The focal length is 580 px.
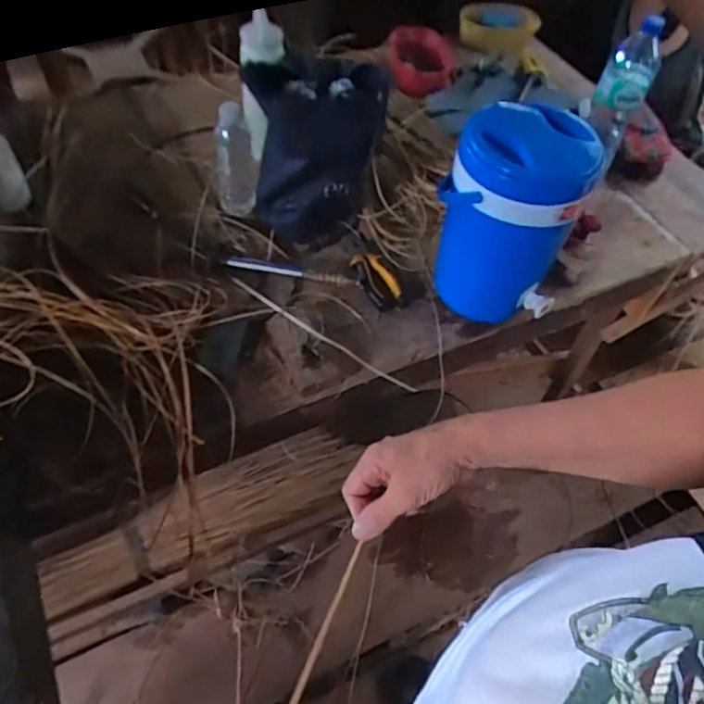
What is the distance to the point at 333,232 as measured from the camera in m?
0.90

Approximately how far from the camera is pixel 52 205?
0.93m

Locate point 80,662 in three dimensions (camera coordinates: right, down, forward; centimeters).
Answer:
(-52.0, 59.4, 110.0)

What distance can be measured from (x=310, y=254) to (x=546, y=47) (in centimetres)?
74.3

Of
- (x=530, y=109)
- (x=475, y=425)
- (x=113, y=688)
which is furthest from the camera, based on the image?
(x=113, y=688)

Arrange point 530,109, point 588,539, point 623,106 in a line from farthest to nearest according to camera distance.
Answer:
point 588,539 > point 623,106 > point 530,109

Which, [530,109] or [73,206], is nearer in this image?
[530,109]

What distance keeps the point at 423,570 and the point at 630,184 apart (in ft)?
2.83

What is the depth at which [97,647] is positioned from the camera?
3.685ft

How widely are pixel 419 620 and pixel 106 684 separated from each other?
0.63 m

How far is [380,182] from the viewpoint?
932mm

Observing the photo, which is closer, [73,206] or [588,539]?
[73,206]

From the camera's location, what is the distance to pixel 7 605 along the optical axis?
51.5cm

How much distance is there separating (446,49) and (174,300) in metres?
0.78

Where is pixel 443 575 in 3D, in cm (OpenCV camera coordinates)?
(19.8, 48.5, 124.9)

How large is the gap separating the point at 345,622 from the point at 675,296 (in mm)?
925

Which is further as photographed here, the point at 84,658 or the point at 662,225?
the point at 84,658

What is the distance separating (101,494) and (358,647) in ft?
2.44

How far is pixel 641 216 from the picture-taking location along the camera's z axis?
3.186ft

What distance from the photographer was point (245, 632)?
115.2cm

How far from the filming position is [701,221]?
989 mm

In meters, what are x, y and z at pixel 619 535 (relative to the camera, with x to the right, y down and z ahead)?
(0.599, 0.412, 1.290)

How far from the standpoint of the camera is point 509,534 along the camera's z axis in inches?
51.22
